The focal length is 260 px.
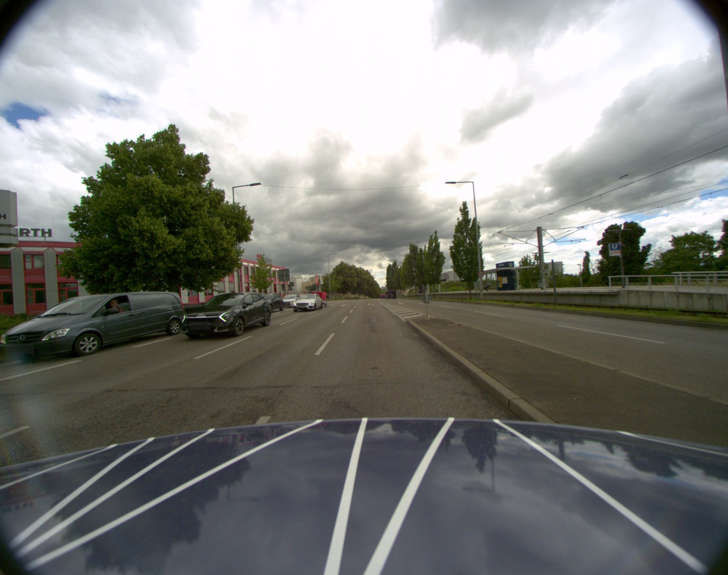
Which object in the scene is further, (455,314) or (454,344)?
(455,314)

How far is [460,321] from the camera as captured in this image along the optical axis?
476 inches

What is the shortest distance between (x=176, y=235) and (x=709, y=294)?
99.0 feet

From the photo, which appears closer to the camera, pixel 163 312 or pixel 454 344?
pixel 454 344

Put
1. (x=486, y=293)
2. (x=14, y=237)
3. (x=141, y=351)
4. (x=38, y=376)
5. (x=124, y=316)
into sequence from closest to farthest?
(x=38, y=376), (x=141, y=351), (x=124, y=316), (x=14, y=237), (x=486, y=293)

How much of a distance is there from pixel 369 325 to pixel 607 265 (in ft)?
159

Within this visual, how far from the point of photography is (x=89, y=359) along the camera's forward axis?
7.36 meters

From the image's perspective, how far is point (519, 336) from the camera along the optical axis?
27.5 feet

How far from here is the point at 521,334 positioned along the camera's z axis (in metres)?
8.56

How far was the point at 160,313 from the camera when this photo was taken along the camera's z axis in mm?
9937

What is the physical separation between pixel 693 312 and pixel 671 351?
1197 centimetres

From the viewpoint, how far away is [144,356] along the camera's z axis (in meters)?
7.32

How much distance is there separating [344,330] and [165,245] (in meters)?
9.50

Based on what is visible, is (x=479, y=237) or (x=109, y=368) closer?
(x=109, y=368)

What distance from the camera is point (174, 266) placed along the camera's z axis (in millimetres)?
13958

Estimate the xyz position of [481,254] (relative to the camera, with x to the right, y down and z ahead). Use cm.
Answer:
(1152, -355, 2537)

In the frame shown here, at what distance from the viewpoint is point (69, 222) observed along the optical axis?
1450cm

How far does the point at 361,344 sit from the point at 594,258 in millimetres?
58971

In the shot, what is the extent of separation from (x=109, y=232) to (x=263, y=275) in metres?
15.3

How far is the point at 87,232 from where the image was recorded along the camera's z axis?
14.9m

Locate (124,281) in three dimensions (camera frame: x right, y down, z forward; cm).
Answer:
(-1252, -45, 1326)

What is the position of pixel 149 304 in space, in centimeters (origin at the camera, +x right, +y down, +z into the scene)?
(-811, 53, 959)

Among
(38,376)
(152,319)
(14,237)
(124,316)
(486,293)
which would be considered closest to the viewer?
(38,376)
